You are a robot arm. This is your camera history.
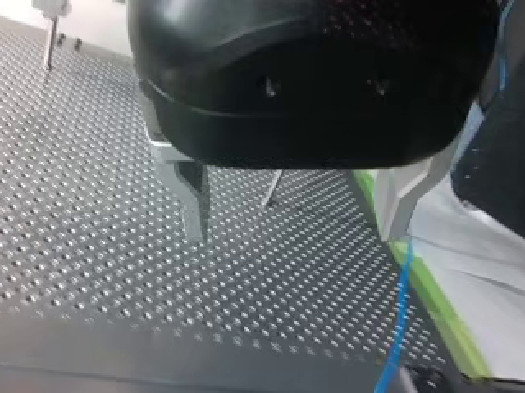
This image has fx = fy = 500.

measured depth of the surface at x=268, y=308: 53cm
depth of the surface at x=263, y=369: 46cm
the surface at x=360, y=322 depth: 57cm
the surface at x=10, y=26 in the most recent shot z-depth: 87cm
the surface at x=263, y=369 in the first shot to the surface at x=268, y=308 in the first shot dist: 8cm
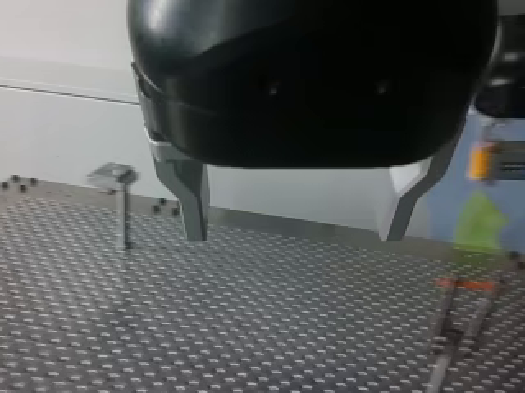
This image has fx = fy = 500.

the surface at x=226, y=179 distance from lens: 124cm
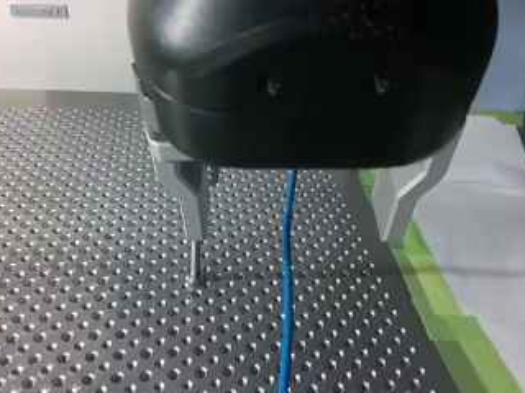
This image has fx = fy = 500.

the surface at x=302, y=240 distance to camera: 51cm
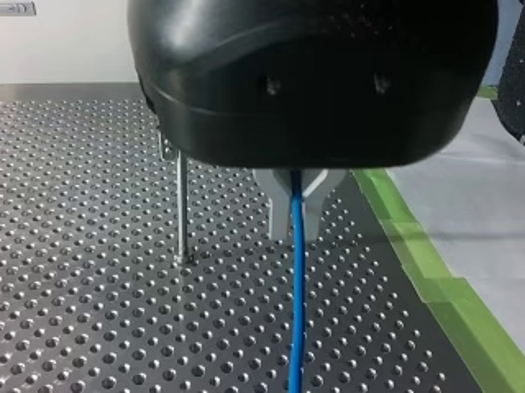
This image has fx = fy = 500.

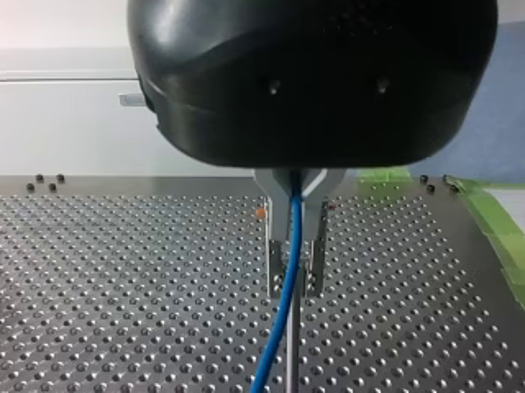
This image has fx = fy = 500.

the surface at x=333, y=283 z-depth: 47cm
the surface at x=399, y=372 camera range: 38cm
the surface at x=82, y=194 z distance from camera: 65cm
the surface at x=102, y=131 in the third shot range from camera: 65cm
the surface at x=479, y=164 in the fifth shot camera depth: 79cm
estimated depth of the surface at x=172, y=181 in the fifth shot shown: 69cm
